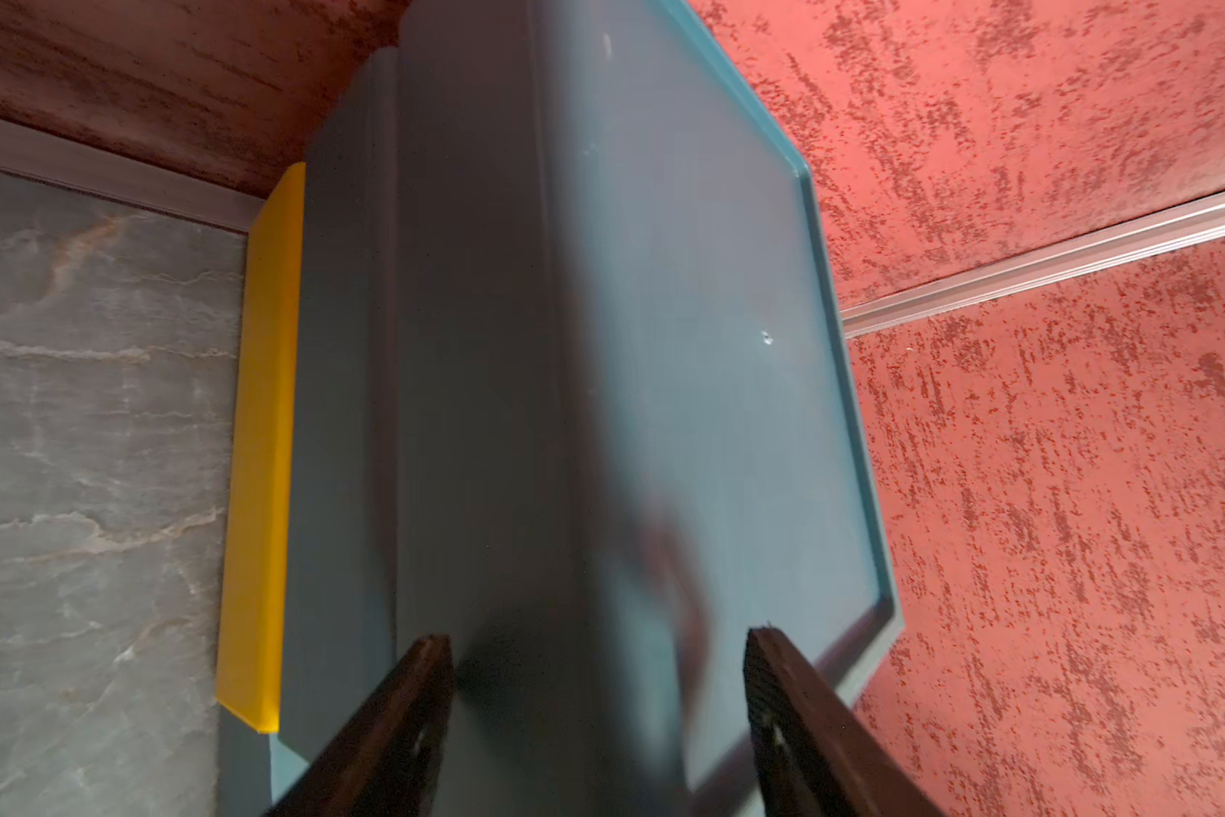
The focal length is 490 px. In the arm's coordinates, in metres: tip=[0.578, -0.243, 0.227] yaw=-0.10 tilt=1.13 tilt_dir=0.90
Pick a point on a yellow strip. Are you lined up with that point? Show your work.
Yellow strip: pixel (258, 497)
Spot straight below the gripper: (600, 654)
Offset right in the image ≈ -0.023 m
Offset up in the image ≈ 0.042 m
Image right, in the arm's axes = (cos(yaw), sin(yaw)) = (cos(-0.10), sin(-0.10)) = (0.995, -0.100)
Image up, in the arm's axes = (-sin(yaw), cos(yaw)) = (0.100, 0.995)
Move = offset right · image right + offset up · image up = -0.023 · (0.995, -0.100) + 0.042 · (0.100, 0.995) = (-0.019, 0.044) m
Goal = tip + move = (0.578, -0.243) + (-0.019, 0.044) = (0.559, -0.199) m
Distance to move = √((-0.019)² + 0.044²) = 0.048 m
Lined up (within 0.02 m)? 0.048 ≥ 0.02, so no
